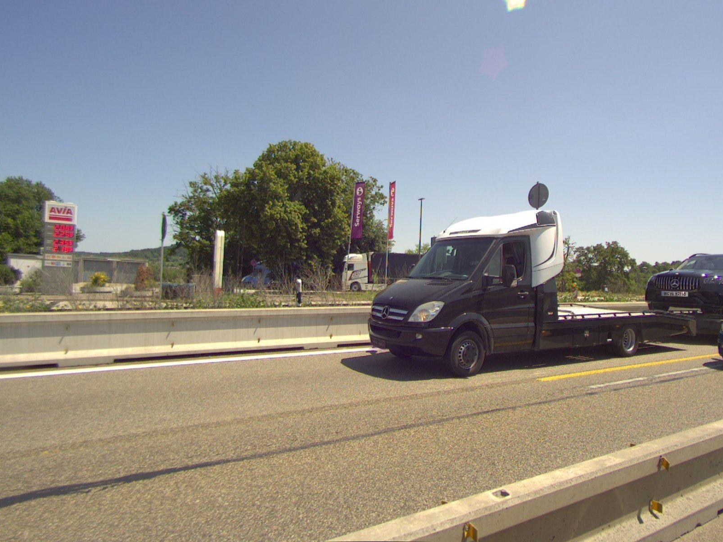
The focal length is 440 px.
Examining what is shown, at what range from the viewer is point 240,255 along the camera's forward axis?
50.5 metres

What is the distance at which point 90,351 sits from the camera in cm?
724

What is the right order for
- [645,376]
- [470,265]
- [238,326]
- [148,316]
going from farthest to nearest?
[470,265], [238,326], [148,316], [645,376]

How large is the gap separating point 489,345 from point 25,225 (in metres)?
55.4

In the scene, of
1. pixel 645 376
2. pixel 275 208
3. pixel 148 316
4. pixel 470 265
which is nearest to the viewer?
pixel 645 376

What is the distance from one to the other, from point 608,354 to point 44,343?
9966 mm

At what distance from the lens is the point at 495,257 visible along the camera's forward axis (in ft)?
28.7

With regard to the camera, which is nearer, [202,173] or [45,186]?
[202,173]

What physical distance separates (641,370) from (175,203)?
5368 centimetres

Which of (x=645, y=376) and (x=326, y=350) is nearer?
(x=645, y=376)

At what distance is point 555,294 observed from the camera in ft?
25.6

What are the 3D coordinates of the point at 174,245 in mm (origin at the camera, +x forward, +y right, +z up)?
(52298, -21518, 2873)

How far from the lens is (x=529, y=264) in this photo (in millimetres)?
7790

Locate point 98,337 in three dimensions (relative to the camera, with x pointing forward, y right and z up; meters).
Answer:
(7.33, -4.22, -1.03)

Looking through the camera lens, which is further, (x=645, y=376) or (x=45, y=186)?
(x=45, y=186)

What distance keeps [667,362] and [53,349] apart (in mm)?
10413

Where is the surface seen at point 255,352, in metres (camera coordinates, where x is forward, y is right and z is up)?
(8.22, -1.92, -1.44)

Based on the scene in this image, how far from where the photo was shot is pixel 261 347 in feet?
28.5

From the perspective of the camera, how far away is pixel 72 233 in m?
25.8

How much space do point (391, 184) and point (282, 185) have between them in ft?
26.5

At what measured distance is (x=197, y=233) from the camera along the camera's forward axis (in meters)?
49.6

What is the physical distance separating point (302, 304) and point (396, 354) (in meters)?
2.16

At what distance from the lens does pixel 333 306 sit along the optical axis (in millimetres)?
9244
